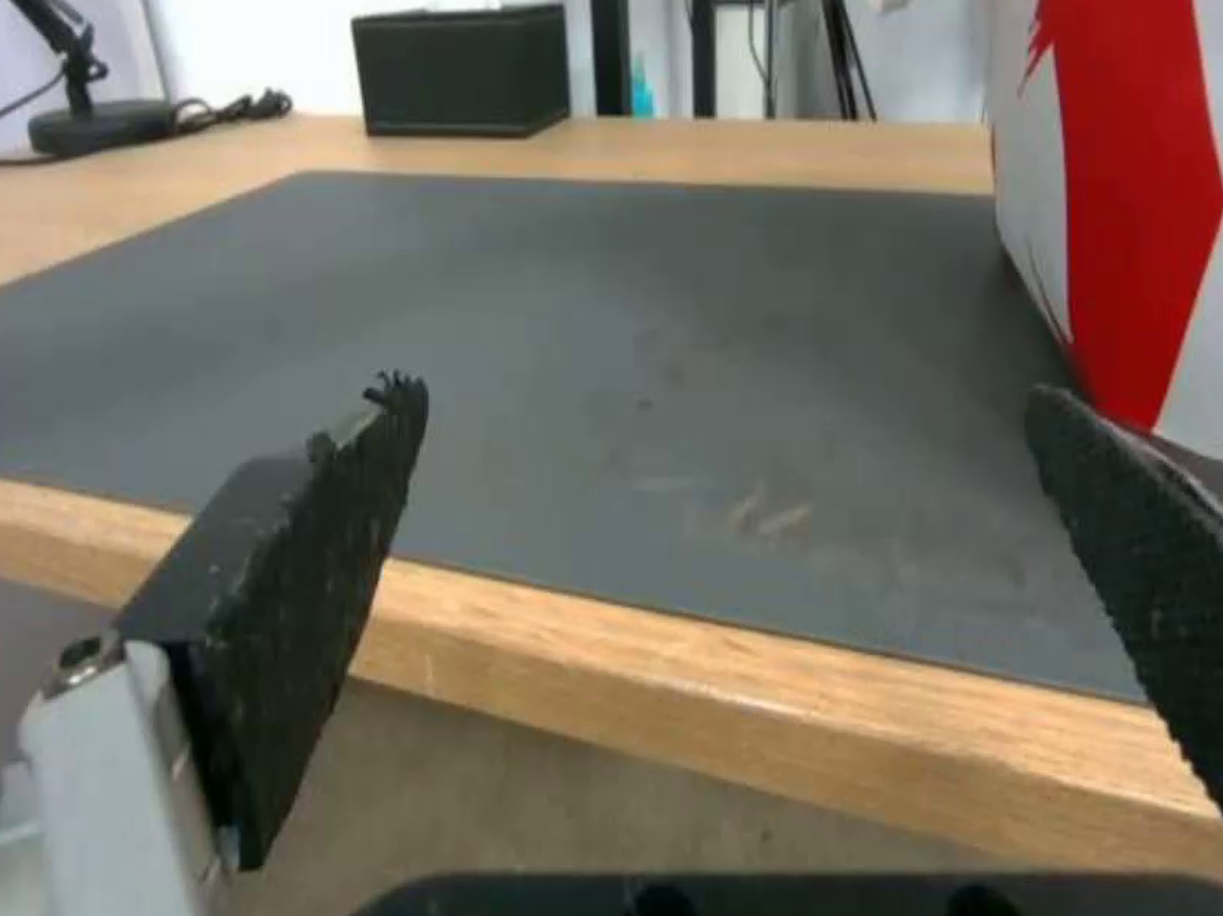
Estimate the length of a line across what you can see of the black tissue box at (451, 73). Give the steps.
Actual span ≈ 23.1 cm
Edges: (358, 78), (567, 68)
Span in the image = √((567 − 358)² + (78 − 68)²) = 209 px
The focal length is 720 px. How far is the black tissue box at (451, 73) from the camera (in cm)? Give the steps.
Depth = focal length × actual span ÷ span in the image = 720 × 23.1 ÷ 209 = 79.6 cm
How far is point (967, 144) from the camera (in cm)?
65.6
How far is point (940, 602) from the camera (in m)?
0.224
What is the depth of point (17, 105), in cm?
105.4
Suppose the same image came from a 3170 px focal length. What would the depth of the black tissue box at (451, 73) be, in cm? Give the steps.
Depth = focal length × actual span ÷ span in the image = 3170 × 23.1 ÷ 209 = 350.4 cm
